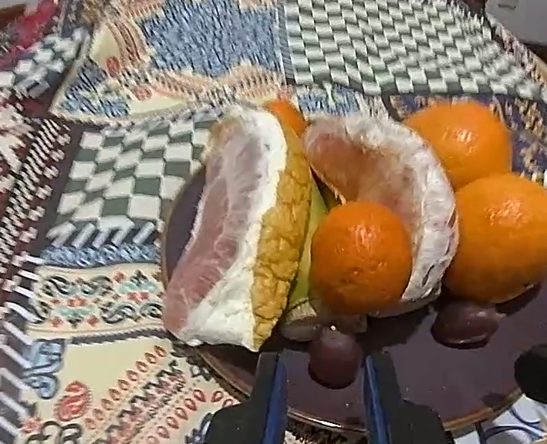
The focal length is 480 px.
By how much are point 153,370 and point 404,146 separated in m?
0.13

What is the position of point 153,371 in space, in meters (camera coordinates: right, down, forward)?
(-0.047, 0.056, 0.173)

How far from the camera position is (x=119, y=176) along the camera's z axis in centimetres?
24.6

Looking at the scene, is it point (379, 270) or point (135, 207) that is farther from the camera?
point (135, 207)

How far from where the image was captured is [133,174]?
0.801ft

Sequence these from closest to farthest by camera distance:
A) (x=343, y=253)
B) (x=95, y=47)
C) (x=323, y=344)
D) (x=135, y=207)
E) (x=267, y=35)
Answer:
(x=343, y=253), (x=323, y=344), (x=135, y=207), (x=95, y=47), (x=267, y=35)

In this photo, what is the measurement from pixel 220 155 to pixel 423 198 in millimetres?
95

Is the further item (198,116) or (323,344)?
(198,116)

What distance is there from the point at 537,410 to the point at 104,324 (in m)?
0.19

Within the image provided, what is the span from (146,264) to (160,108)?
0.14 meters

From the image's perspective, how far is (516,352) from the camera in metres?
0.18

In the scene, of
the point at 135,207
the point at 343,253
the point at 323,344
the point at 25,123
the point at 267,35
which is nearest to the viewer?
the point at 343,253

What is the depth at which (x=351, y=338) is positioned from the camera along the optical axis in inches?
6.55

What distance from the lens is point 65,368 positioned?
0.17 meters

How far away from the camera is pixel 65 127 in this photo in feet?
0.92

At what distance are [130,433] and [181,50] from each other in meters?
0.29

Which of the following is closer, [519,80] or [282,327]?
[282,327]

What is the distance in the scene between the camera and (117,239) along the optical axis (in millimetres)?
211

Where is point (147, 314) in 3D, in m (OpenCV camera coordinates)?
(-0.053, 0.038, 0.189)

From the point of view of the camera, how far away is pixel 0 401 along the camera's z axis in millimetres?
156

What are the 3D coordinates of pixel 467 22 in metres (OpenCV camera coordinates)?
(0.221, -0.239, 0.489)

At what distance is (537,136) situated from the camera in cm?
34.1

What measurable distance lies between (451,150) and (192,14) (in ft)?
0.94
